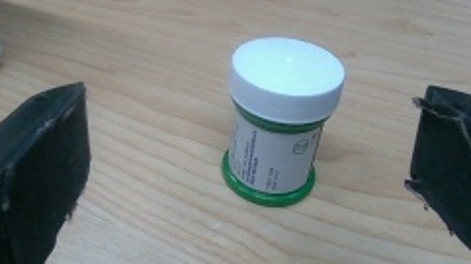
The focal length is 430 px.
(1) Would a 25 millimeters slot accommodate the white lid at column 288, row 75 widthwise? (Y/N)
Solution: N.
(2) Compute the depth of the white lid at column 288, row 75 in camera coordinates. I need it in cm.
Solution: 15
